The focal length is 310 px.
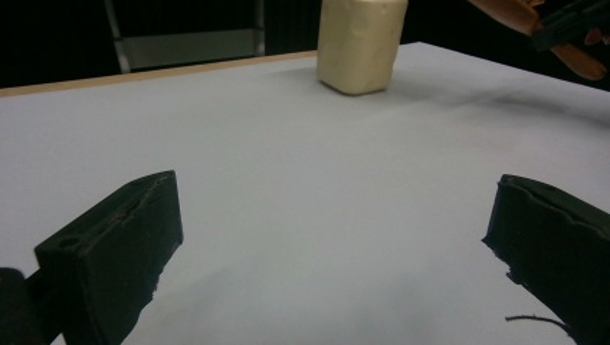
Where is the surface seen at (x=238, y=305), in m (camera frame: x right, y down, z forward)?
(-0.034, 0.068, 0.159)

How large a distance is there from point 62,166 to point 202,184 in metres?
0.114

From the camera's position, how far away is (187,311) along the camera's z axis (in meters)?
0.154

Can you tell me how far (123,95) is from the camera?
36.3 centimetres

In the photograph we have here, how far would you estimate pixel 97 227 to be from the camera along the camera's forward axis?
0.060 metres

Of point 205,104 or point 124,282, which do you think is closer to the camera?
point 124,282

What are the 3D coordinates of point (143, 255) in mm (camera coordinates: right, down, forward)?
(-38, 19, 73)

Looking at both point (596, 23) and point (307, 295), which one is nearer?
point (307, 295)

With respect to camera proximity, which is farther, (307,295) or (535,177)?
(535,177)

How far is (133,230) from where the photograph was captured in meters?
0.068

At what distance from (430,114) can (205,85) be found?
287 mm

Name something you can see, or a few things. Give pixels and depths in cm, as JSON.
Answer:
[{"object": "cup", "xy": [360, 43], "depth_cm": 36.0}]

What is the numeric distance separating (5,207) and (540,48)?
20.03 inches

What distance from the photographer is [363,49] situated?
365 mm

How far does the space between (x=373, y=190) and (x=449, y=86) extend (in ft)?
1.004

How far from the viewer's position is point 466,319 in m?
0.160

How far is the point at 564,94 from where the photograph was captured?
0.471 metres

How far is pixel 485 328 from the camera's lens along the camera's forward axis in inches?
6.18
